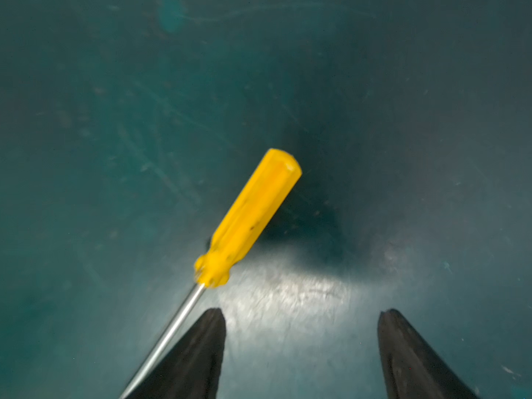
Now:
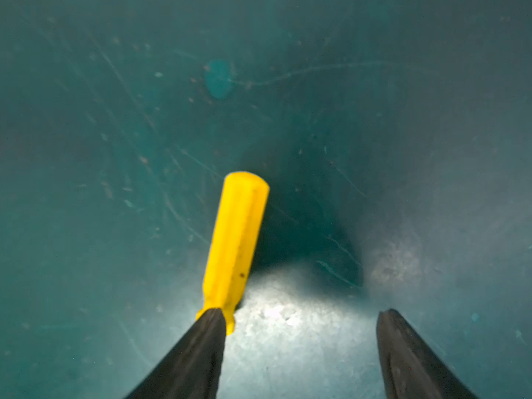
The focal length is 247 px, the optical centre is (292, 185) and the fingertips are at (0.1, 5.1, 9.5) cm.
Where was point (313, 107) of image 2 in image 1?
[259, 45]
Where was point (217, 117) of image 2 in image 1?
[169, 50]
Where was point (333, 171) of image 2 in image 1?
[277, 107]
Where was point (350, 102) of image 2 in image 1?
[293, 41]
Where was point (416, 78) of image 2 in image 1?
[354, 20]
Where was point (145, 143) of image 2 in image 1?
[100, 74]
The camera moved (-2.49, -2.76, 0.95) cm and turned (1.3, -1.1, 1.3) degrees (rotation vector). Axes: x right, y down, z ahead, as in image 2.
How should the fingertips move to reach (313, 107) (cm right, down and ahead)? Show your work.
Same point in image 1: (259, 45)
Lens distortion: small, but non-square pixels can throw off triangulation
Depth by eye ≈ 11.2 cm
Right of the camera ≈ 1.0 cm
Down from the camera ≈ -3.3 cm
Offset = (right, down, depth) - fingertips = (1.0, -3.3, 11.2) - (0.1, 5.1, 9.5) = (0.9, -8.4, 1.7) cm
If I closed now, would that point be between the fingertips? no
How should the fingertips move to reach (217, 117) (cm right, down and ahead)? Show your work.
Same point in image 1: (169, 50)
Lens distortion: small, but non-square pixels can throw off triangulation
Depth by eye ≈ 11.3 cm
Right of the camera ≈ -3.4 cm
Down from the camera ≈ -2.9 cm
Offset = (right, down, depth) - fingertips = (-3.4, -2.9, 11.3) - (0.1, 5.1, 9.5) = (-3.5, -8.0, 1.8) cm
If I closed now, would that point be between the fingertips? no
